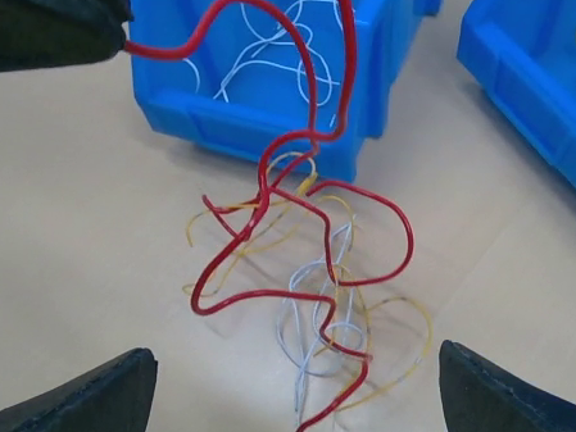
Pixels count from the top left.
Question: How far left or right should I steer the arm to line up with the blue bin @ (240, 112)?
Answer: 0.038 m to the left

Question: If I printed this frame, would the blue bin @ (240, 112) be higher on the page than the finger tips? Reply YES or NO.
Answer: YES

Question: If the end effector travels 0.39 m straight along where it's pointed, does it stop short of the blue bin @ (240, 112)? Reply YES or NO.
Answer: NO

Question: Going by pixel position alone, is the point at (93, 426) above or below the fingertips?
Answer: below

